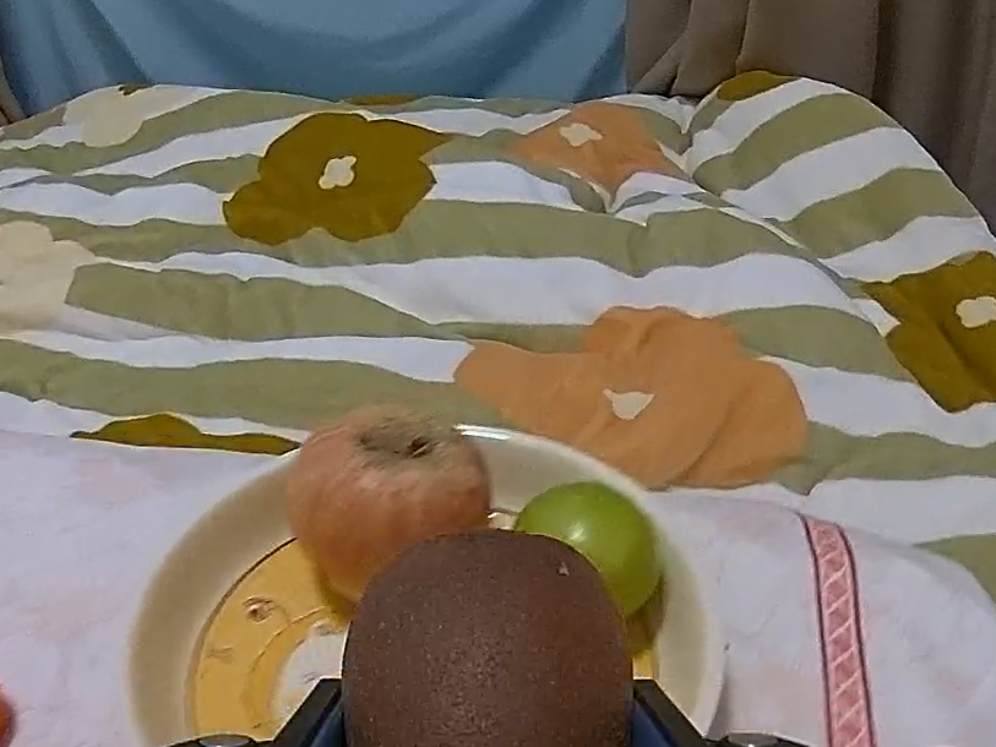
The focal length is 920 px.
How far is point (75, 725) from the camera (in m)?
0.298
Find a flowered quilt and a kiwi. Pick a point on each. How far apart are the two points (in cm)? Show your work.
Flowered quilt: pixel (467, 268), depth ~ 83.2 cm
Kiwi: pixel (486, 709), depth ~ 11.8 cm
Offset in the image plane ~ 23.2 cm
Depth offset = 83.2 - 11.8 = 71.4 cm
Total distance = sqrt(offset in the image plane**2 + depth offset**2) = sqrt(23.2**2 + 71.4**2) = 75.1 cm
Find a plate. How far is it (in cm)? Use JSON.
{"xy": [174, 612], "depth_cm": 31.2}
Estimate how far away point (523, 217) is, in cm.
84.7
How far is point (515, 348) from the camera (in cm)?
76.8
